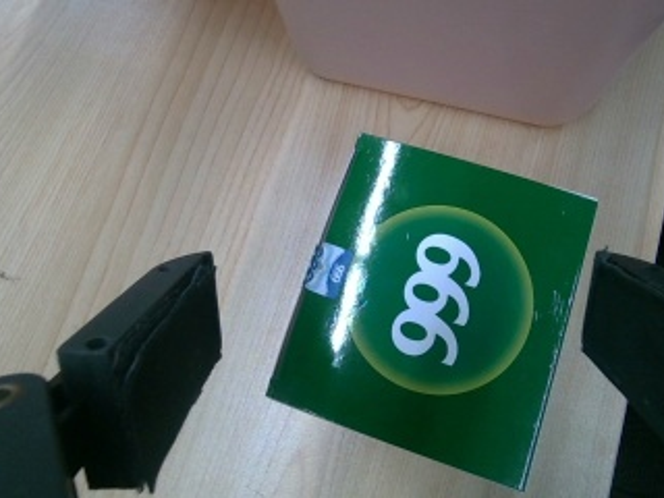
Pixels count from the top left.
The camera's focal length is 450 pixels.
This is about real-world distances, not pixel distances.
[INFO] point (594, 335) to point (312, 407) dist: 8 cm
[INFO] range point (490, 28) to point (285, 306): 14 cm
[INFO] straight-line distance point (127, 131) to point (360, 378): 19 cm
